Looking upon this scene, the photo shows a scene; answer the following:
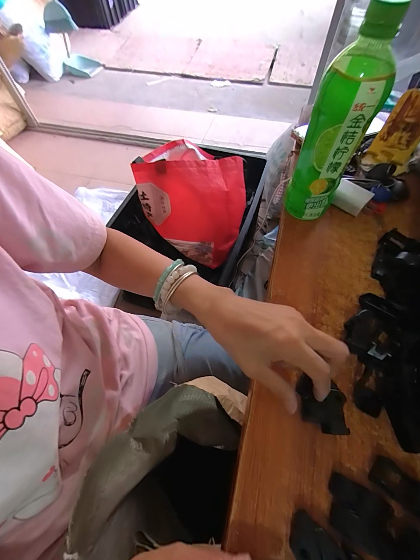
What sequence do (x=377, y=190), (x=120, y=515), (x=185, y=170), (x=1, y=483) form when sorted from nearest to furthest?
(x=1, y=483)
(x=120, y=515)
(x=377, y=190)
(x=185, y=170)

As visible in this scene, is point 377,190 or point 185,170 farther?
point 185,170

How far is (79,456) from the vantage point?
26.5 centimetres

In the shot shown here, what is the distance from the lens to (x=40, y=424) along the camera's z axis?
0.596ft

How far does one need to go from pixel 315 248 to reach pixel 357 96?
0.551ft

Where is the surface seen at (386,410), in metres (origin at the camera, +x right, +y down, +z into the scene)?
(0.169, 0.125, 0.236)

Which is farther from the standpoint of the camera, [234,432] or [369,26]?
[234,432]

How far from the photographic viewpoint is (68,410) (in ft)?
0.852

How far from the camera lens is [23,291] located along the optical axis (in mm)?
196

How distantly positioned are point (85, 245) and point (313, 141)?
0.915 feet

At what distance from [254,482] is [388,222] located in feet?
1.206

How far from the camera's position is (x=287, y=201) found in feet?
1.165

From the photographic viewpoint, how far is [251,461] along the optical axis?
0.220m

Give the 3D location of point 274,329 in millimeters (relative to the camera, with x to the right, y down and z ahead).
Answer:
(52, 40, 198)

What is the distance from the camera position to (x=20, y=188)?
0.202 m

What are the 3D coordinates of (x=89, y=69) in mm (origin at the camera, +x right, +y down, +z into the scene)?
(-1013, -1767, 2052)

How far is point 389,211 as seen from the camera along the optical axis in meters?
0.363

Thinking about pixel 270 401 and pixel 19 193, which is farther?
pixel 270 401

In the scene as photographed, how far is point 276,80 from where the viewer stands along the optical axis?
6.216 feet

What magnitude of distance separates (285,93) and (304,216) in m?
2.043

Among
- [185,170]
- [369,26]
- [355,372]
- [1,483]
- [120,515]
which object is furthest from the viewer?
[185,170]

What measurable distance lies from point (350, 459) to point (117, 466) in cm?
27.0

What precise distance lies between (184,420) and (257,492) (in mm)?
209
